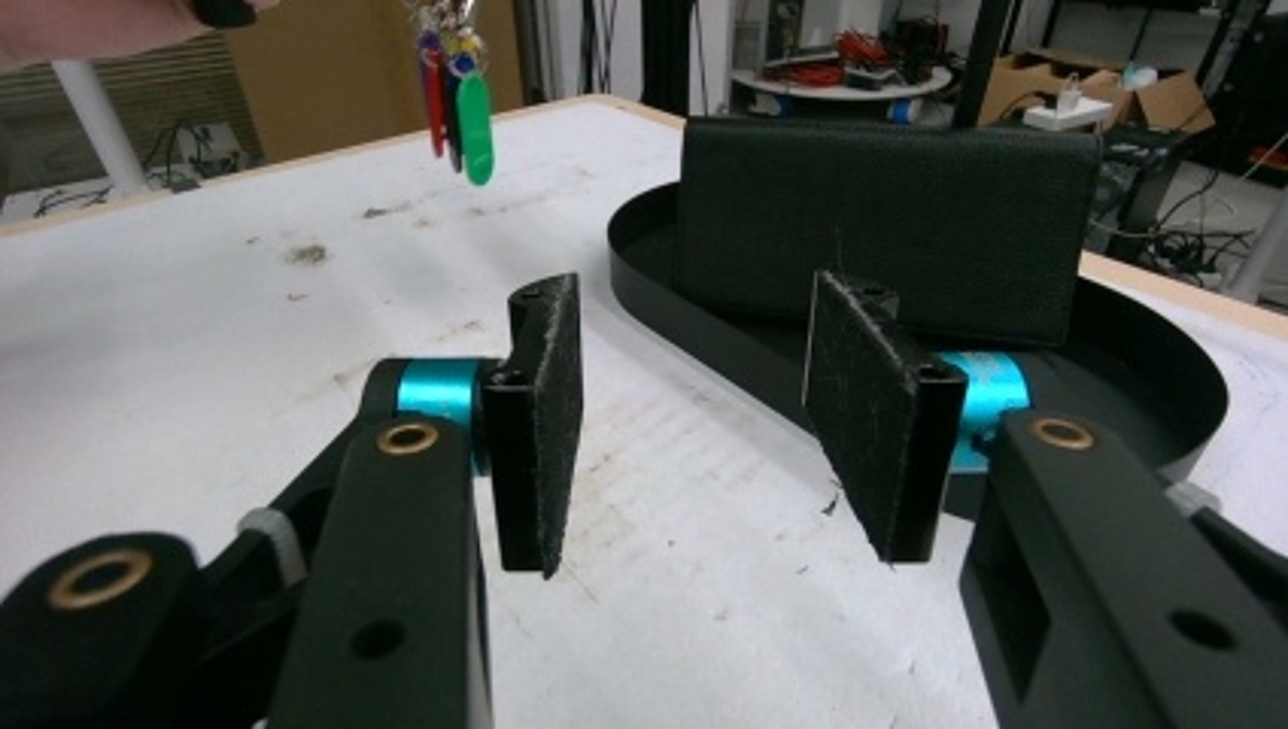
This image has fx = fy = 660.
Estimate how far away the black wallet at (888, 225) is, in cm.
29.8
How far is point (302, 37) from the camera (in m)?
1.61
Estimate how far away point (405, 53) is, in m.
1.76
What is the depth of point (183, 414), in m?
0.29
